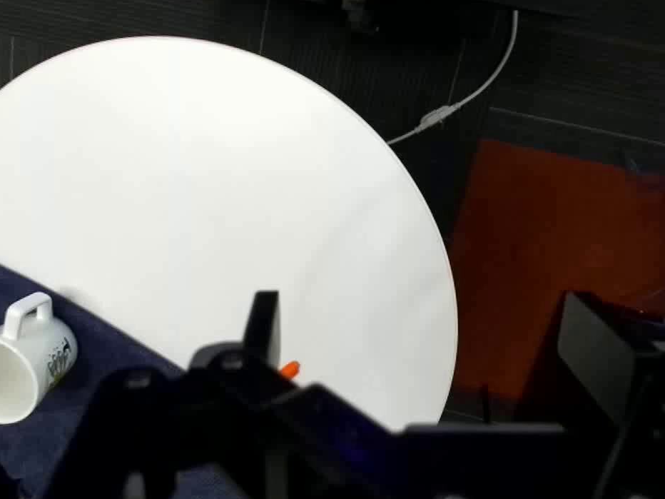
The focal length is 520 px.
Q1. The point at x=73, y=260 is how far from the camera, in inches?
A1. 21.7

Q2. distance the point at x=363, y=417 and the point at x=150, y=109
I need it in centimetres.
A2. 48.0

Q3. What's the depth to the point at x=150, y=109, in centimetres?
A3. 50.4

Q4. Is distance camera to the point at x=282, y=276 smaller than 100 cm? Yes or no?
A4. yes

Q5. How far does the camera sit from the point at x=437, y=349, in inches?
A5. 21.7

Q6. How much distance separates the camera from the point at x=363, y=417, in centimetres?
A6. 9.1

